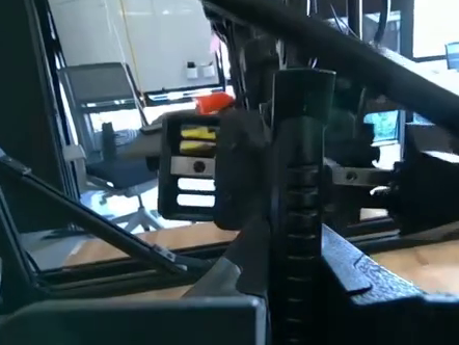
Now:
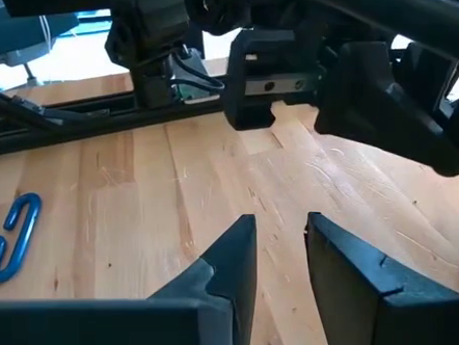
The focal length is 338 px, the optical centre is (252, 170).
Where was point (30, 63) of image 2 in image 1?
[142, 195]
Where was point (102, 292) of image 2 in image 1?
out of view
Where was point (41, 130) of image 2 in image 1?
[169, 274]
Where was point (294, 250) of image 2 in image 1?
out of view
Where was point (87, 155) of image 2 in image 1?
hidden
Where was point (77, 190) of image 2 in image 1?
hidden
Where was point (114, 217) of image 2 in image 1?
out of view
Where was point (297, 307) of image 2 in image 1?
out of view
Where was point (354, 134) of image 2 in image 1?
moved
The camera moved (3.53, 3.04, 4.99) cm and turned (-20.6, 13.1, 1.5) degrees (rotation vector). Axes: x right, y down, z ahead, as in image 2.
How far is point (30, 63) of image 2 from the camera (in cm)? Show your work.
In image 1: (142, 195)
Lens distortion: small
Without the rotation = (142, 195) rotated by (20.6, -13.1, -1.5) degrees = (39, 70)
Disparity in x = 39 − 30 = 9 px, too small to triangulate
Estimated depth ≈ 177.3 cm
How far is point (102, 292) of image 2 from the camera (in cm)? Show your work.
In image 1: out of view, so can't triangulate
Estimated depth ≈ 27.4 cm
